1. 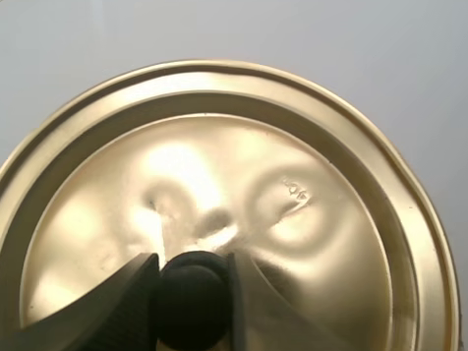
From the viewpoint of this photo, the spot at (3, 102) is 28.8 centimetres away.
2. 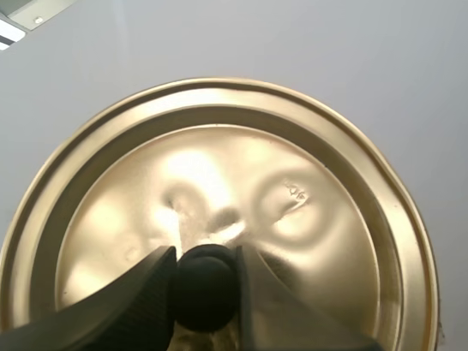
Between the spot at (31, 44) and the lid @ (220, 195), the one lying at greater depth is the spot at (31, 44).
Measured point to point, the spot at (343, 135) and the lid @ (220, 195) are 5.6 centimetres apart.
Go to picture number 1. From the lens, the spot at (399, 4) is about 26.4 centimetres away.
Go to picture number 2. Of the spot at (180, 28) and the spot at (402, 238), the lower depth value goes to the spot at (402, 238).
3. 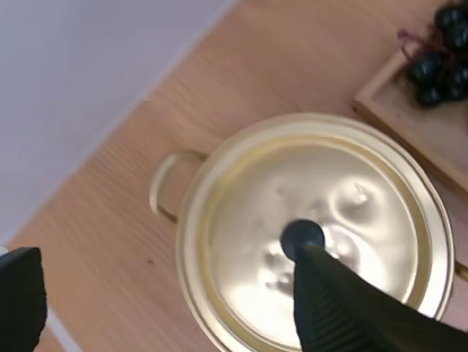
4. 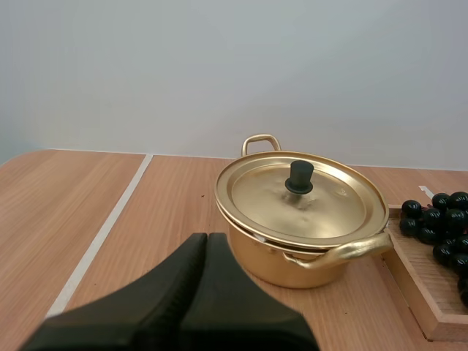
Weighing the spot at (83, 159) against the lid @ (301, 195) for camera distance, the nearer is the lid @ (301, 195).
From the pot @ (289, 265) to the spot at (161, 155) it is 33.5 centimetres.
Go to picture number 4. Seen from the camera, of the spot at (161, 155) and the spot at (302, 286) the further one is the spot at (161, 155).
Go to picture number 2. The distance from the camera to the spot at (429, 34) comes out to 25.7 centimetres.
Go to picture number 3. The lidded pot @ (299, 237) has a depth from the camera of 25.9 centimetres.
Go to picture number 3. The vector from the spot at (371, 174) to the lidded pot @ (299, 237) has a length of 6.7 centimetres.
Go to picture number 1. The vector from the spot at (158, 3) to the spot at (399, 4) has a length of 17.4 centimetres.
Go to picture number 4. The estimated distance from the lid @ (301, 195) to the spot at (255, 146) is 22.5 centimetres.
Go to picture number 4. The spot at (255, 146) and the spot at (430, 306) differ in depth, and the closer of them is the spot at (430, 306).
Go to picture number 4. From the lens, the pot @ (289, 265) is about 24.2 centimetres away.
